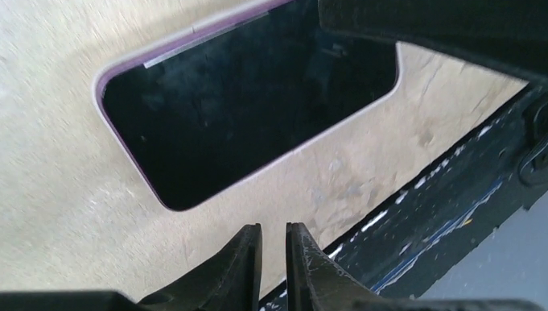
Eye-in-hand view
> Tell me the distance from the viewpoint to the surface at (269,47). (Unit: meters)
Roughly 0.158m
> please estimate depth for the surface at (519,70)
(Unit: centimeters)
Roughly 8.7cm
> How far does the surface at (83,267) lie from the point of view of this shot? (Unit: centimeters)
Roughly 17.1cm
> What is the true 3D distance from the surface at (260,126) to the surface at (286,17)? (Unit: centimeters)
Roughly 5.1cm
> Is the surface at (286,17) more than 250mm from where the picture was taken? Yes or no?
No
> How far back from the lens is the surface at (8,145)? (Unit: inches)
Roughly 5.6in
